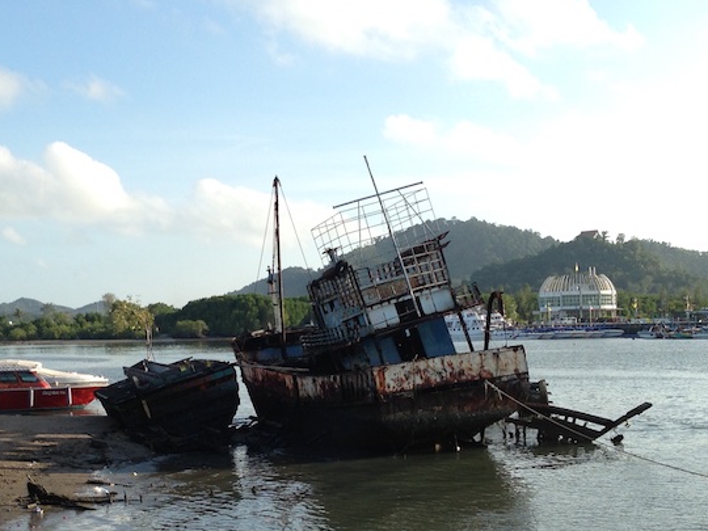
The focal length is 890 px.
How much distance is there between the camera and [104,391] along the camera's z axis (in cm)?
2888

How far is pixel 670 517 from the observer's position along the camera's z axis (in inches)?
684

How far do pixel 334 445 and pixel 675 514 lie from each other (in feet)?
34.0

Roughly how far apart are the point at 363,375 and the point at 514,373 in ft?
13.4

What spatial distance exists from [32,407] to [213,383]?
9613 millimetres

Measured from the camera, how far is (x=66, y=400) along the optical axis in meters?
33.1

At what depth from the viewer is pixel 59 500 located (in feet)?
54.6

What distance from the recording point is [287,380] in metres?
26.6

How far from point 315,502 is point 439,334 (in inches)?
331

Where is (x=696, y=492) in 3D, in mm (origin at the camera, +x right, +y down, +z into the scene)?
(7489, 5033, 20164)

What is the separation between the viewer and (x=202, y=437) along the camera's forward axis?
27035 millimetres

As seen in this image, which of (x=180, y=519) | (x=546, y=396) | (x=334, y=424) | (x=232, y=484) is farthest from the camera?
(x=546, y=396)

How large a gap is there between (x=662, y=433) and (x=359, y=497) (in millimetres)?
16561

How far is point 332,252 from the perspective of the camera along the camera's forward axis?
91.6ft

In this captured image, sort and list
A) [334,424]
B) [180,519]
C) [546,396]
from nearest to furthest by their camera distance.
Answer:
[180,519] < [334,424] < [546,396]

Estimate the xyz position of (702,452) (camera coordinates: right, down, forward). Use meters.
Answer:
(10.08, 5.53, 26.83)

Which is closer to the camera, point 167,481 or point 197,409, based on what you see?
point 167,481

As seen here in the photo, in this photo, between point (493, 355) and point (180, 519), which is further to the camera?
point (493, 355)

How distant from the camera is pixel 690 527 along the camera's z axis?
16.4m

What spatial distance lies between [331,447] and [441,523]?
31.2 ft

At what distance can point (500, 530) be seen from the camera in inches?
632

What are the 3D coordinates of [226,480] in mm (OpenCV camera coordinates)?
(-3148, 5307, 21393)
